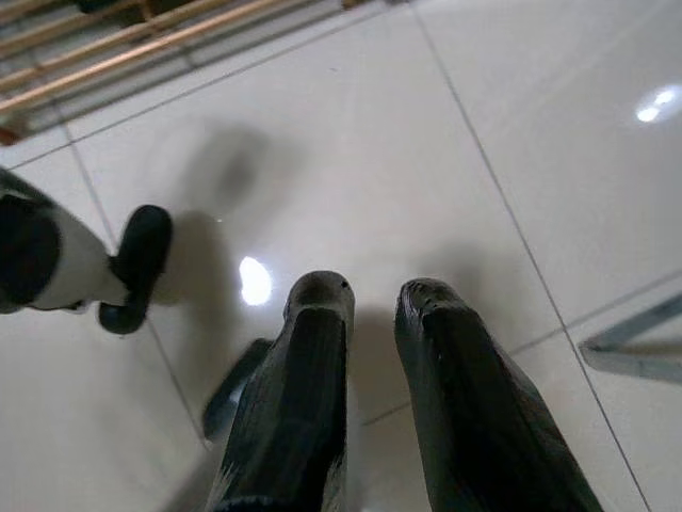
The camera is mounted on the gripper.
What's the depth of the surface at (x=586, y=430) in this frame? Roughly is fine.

It's about 631 millimeters away.

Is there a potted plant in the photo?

No, there isn't.

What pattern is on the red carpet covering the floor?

The floor isn't covered in red carpet; it has pale, shiny tiles.

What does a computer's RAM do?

It temporarily holds the data and programs the computer is currently using.

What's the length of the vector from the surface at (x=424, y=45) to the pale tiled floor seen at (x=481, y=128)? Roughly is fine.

159 millimeters or so.

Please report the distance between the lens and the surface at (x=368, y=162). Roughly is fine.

Around 662 millimeters.

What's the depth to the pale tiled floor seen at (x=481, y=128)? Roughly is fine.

Close to 676 millimeters.

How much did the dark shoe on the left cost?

The photo can't tell me that.

